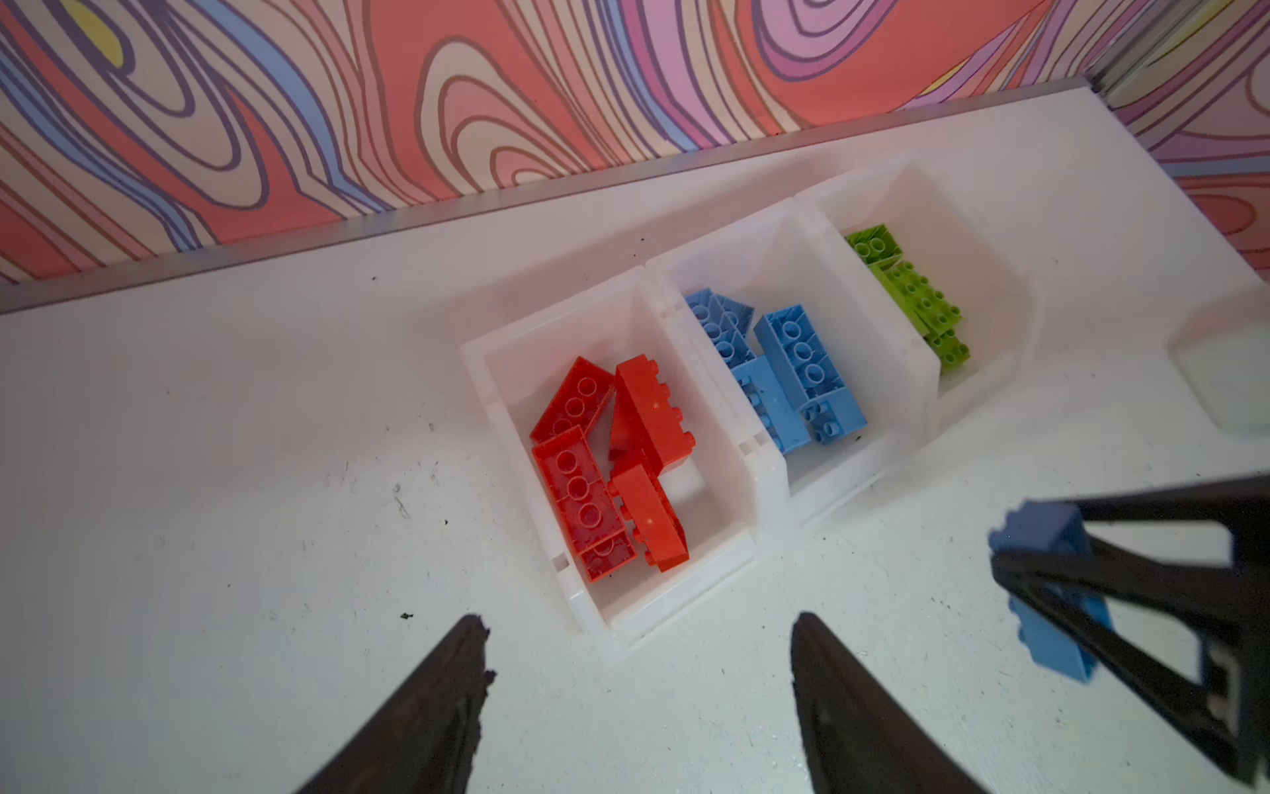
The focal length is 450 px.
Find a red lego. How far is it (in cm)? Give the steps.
Pixel: (579, 401)
Edge pixels: (554, 396), (596, 422)
Apparent span = sqrt((596 - 554)**2 + (422 - 396)**2) = 49 px
Physical span ~ 3.3 cm
Depth = focal length * physical span / apparent span = 450 * 3.3 / 49 = 30.3 cm
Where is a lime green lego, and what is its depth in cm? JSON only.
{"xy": [875, 246], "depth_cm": 38.3}
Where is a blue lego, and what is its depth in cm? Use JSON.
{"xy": [1042, 527], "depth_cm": 18.9}
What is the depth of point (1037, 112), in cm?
49.8
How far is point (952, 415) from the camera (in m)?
0.31
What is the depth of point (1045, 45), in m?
0.50
